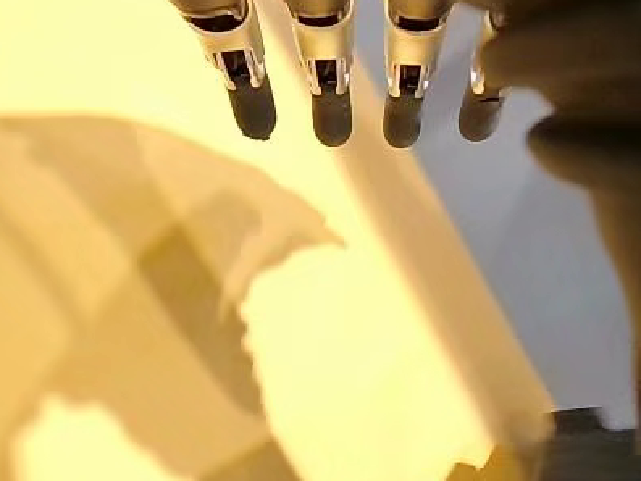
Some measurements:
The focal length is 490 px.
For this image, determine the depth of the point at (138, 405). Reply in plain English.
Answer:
It's 13.9 centimetres away.
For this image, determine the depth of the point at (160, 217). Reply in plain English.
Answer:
It's 15.5 centimetres away.
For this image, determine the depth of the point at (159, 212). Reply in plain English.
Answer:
It's 15.5 centimetres away.
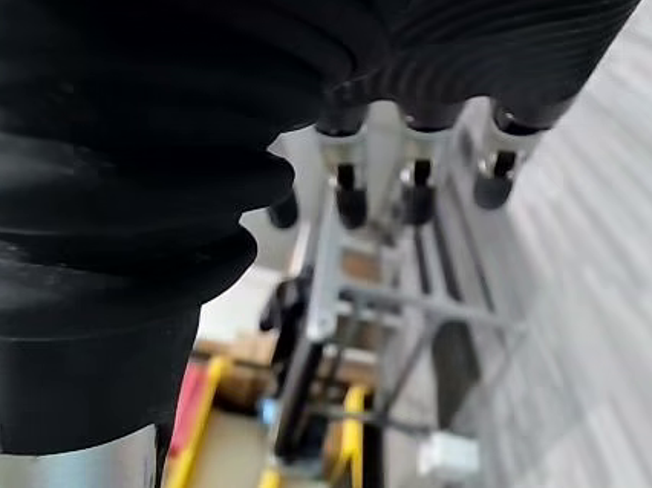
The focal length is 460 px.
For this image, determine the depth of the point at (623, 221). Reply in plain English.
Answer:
It's 110.8 centimetres away.
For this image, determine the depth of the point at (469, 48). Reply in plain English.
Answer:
It's 9.2 centimetres away.
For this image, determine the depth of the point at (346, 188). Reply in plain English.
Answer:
It's 16.9 centimetres away.
